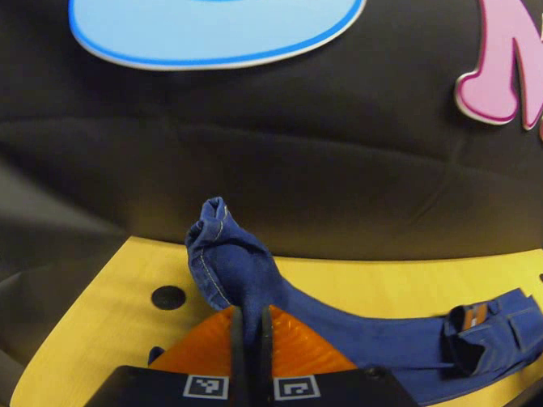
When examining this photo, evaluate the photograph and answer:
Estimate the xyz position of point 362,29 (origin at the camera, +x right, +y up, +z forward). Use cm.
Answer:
(8.3, 16.9, 16.6)

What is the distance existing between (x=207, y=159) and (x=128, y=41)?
17.3 centimetres

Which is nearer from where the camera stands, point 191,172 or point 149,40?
point 149,40

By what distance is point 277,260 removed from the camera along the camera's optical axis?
464 mm

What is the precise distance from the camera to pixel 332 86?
0.21 meters

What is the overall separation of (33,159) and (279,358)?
43.7 centimetres

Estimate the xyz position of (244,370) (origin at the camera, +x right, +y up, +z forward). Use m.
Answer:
(-0.008, -0.071, 0.077)

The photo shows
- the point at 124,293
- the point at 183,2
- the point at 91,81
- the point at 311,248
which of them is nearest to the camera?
the point at 183,2

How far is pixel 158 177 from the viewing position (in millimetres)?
311

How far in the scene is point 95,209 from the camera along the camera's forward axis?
36.9 cm

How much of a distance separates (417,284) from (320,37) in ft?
1.54

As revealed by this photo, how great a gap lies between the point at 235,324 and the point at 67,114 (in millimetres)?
319

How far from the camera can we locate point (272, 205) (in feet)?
1.14

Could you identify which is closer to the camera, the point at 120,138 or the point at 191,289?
the point at 120,138

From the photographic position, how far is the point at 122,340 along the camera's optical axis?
0.868 feet

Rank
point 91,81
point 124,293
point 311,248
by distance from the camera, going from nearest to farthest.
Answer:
point 91,81
point 124,293
point 311,248

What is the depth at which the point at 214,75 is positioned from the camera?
20.6cm

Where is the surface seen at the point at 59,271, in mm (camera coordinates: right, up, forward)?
(-429, -167, 381)

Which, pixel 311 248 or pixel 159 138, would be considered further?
pixel 311 248

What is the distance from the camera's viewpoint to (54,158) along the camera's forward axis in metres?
0.27

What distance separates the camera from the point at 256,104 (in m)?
0.23

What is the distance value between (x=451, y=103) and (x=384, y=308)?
13.82 inches

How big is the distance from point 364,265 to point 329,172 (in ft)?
0.88
